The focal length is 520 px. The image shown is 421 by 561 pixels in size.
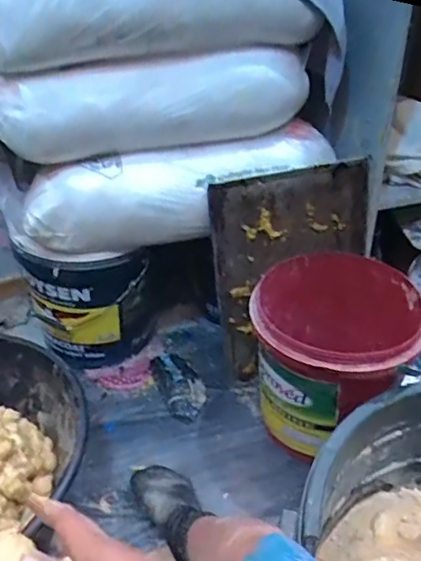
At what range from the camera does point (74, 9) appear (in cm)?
78.1

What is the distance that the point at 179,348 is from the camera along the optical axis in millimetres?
1247

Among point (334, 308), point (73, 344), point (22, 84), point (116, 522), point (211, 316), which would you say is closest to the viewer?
point (22, 84)

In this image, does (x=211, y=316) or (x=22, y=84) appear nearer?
(x=22, y=84)

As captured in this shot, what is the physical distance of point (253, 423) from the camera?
104.7 cm

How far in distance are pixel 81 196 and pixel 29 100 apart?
0.555 feet

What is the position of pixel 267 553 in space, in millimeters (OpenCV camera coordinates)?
(49, 233, 438)

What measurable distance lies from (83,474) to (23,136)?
608 millimetres

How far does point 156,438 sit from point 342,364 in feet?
1.443

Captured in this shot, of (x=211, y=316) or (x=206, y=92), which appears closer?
(x=206, y=92)

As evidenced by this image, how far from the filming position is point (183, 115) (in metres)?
0.949

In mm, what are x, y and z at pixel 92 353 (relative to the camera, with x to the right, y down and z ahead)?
(-262, 162, 1145)

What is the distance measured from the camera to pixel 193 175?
0.953m

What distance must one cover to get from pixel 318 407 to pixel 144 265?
1.513ft

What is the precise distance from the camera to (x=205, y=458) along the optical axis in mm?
983

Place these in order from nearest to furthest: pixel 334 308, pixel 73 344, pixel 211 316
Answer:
1. pixel 334 308
2. pixel 73 344
3. pixel 211 316

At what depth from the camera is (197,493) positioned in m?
0.915

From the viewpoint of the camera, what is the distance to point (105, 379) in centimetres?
114.6

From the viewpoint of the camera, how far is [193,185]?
3.153ft

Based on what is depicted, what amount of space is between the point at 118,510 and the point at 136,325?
40.7 cm

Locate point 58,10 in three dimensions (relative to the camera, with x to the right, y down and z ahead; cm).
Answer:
(-22.2, -39.5, 77.2)

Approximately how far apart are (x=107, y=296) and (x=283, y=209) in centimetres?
39.0
